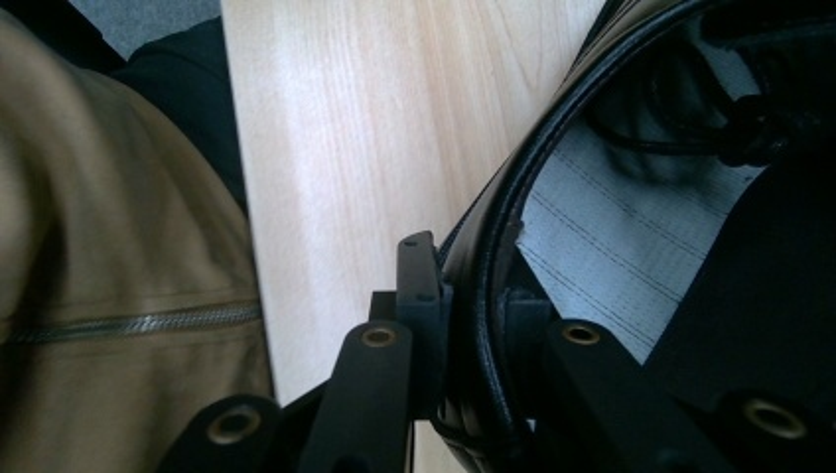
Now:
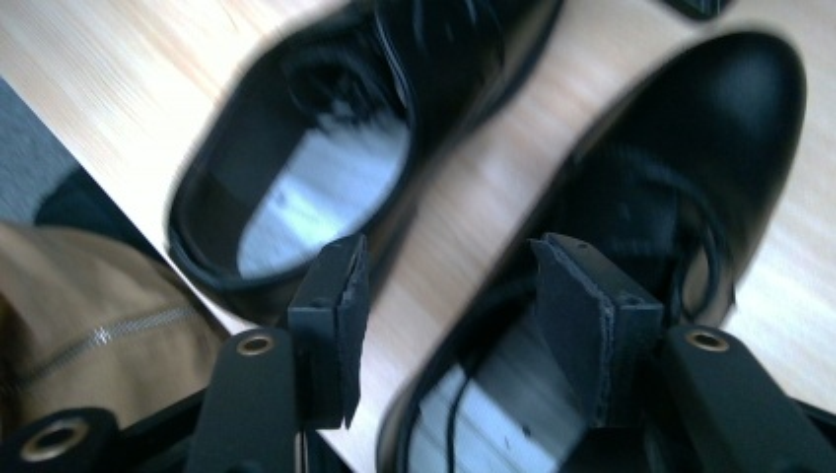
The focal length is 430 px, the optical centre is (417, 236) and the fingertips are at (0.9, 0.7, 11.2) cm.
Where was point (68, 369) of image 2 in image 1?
[91, 349]
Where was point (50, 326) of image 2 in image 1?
[91, 280]
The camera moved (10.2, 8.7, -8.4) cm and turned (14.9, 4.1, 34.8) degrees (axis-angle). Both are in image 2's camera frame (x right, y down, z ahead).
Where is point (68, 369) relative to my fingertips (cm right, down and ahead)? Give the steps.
Same point in image 1: (91, 349)
Lens distortion: small
Corrected for the turn = (91, 349) rotated by (-14.9, -4.1, -34.8) degrees = (169, 715)
Disparity in y = 715 - 369 = 346 px
Pixels from centre = 715 - 236 = 479 px
Depth = (focal length × move down - pixels from centre × move ahead) / disparity = (430 × 8.7 - 479 × (-8.4)) / 346 = (3741 - (-4023.6)) / 346 = 7764.6 / 346 = 22.4 cm
Right of the camera ≈ -18.4 cm
Down from the camera ≈ 7.0 cm
From the fingertips = (right, down, depth) - fingertips = (-18.4, 7.0, 22.4) - (0.9, 0.7, 11.2) = (-19.3, 6.3, 11.2) cm
Would the fingertips close on that exact spot? no
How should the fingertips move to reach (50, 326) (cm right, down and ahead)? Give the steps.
Same point in image 1: (91, 280)
Lens distortion: small
Corrected for the turn = (91, 280) rotated by (-14.9, -4.1, -34.8) degrees = (132, 630)
Disparity in y = 630 - 326 = 304 px
Pixels from centre = 630 - 236 = 394 px
Depth = (focal length × move down - pixels from centre × move ahead) / disparity = (430 × 8.7 - 394 × (-8.4)) / 304 = (3741 - (-3309.6)) / 304 = 7050.6 / 304 = 23.2 cm
Right of the camera ≈ -20.0 cm
Down from the camera ≈ 4.9 cm
From the fingertips = (right, down, depth) - fingertips = (-20.0, 4.9, 23.2) - (0.9, 0.7, 11.2) = (-20.9, 4.2, 12.0) cm
Would the fingertips close on that exact spot? no
